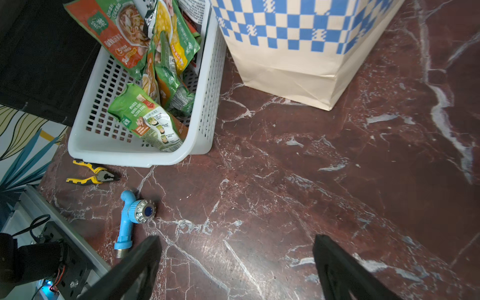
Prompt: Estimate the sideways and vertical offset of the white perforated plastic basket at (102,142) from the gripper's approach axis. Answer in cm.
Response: left 25.8 centimeters, then down 4.8 centimeters

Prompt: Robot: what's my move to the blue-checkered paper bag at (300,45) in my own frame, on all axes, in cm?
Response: right 6.5 centimeters, then up 9.8 centimeters, then forward 13.5 centimeters

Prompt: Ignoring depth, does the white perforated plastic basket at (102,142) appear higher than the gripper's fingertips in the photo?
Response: yes

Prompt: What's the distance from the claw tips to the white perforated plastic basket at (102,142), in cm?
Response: 34.8 centimeters

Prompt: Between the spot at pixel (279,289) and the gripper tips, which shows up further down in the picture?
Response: the spot at pixel (279,289)

